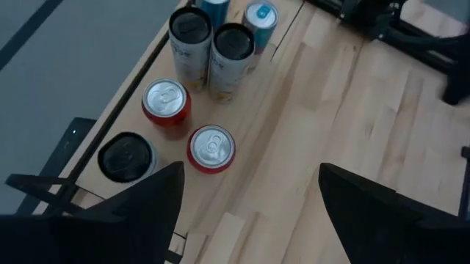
fingertips to the red canned beverage at column 211, row 142, forward component along the approach axis only (mm)?
Answer: around 184mm
In the image from the wrist camera, what shift lines the gripper up on the blue can at column 216, row 13 (mm)?
Answer: left by 42mm, then up by 105mm
How much farther forward along the tool axis is the blue can at column 216, row 13 than the fingertips (mm)?
Answer: around 302mm
